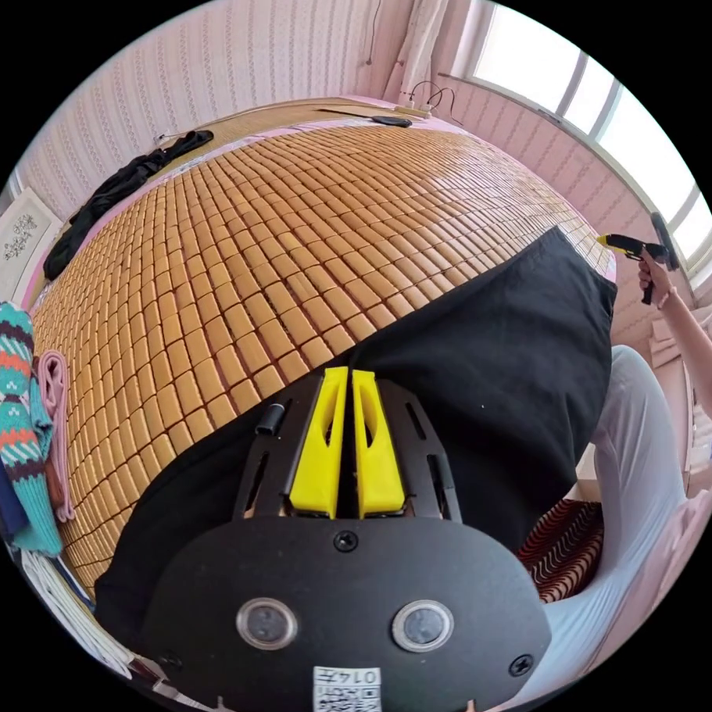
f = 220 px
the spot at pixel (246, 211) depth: 30 cm.
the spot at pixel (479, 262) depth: 29 cm.
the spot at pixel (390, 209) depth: 33 cm.
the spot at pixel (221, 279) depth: 24 cm.
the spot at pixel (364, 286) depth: 25 cm.
